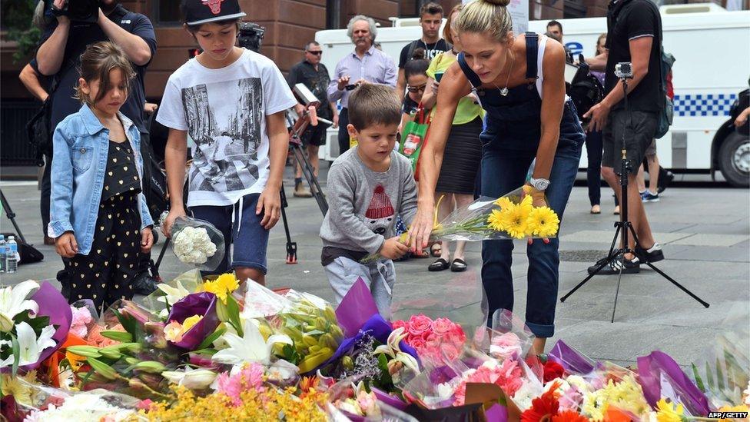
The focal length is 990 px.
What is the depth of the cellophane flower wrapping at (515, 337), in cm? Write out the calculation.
Endpoints: (504, 309), (504, 358)
True size: about 14.5 cm
Apparent size = 358 - 309 = 49 px
Depth = focal length * true size / apparent size = 990 * 14.5 / 49 = 293.0 cm
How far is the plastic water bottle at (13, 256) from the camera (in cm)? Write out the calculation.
Endpoints: (13, 235), (11, 273)
True size: about 30.2 cm
Apparent size = sqrt((13 - 11)^2 + (273 - 235)^2) = 38 px
Depth = focal length * true size / apparent size = 990 * 30.2 / 38 = 786.8 cm
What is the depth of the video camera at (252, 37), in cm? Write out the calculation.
Endpoints: (253, 22), (247, 49)
True size: about 22.8 cm
Apparent size = sqrt((253 - 247)^2 + (49 - 22)^2) = 28 px
Depth = focal length * true size / apparent size = 990 * 22.8 / 28 = 806.1 cm
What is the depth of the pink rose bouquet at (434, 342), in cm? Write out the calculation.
Endpoints: (393, 327), (462, 327)
True size: about 20.6 cm
Apparent size = 462 - 393 = 69 px
Depth = focal length * true size / apparent size = 990 * 20.6 / 69 = 295.6 cm
